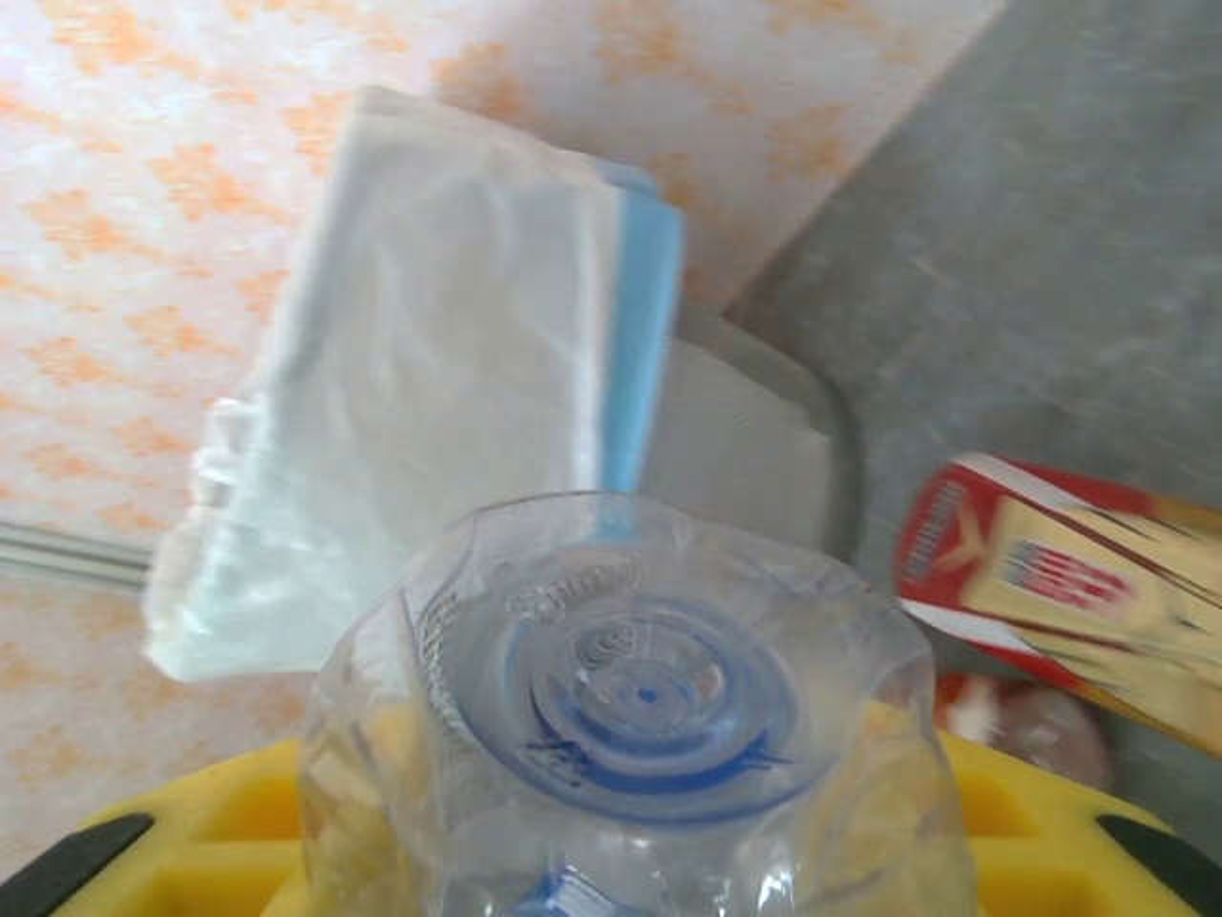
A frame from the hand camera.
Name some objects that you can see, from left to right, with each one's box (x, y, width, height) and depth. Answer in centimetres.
white plastic bag: [145, 88, 497, 592], 24.7 cm
red beige cardboard box: [894, 455, 328, 302], 20.8 cm

